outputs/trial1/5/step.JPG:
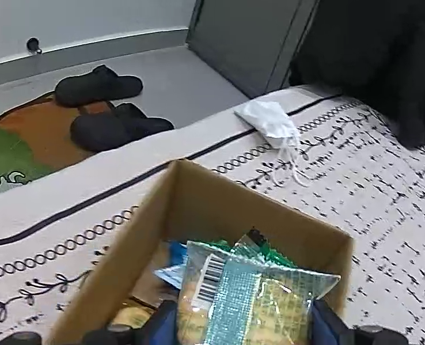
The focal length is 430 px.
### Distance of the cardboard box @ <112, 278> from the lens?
27.5 cm.

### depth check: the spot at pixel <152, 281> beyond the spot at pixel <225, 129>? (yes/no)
No.

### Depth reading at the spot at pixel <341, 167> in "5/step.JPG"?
51.9 cm.

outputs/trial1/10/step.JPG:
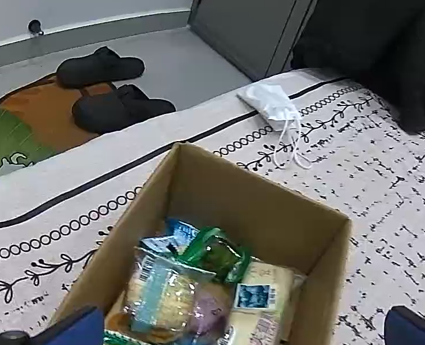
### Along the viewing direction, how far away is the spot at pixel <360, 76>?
63.5 cm.

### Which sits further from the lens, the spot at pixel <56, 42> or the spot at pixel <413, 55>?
The spot at pixel <56, 42>.

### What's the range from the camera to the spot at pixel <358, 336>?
34.8 cm.

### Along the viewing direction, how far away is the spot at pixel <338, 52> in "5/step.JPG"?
59.6 cm.

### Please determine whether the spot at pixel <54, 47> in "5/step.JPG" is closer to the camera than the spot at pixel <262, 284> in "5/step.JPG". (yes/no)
No.

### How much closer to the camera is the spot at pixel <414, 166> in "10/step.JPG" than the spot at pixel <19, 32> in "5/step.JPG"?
64.3 cm.

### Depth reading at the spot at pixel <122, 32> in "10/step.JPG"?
146.5 cm.

